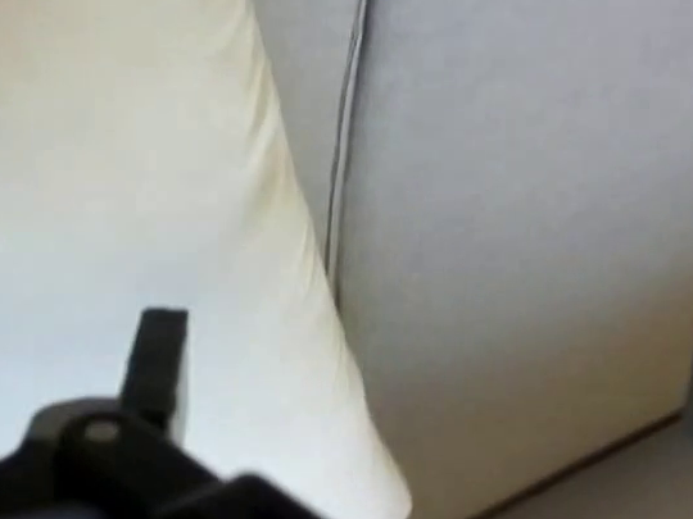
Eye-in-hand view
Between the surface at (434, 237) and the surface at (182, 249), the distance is 26.6 cm.
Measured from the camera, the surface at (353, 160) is 47.6 cm away.
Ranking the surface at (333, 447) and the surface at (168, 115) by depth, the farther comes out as the surface at (333, 447).
